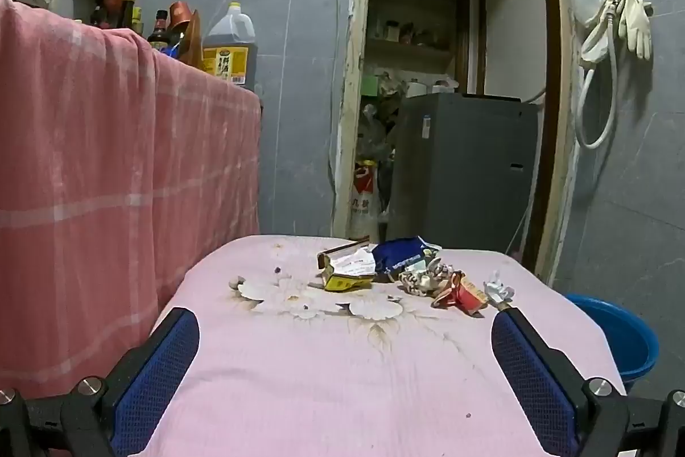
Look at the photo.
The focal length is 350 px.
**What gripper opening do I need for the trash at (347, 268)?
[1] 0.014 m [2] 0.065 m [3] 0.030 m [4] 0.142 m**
2

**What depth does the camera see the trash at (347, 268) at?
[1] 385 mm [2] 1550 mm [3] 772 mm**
1

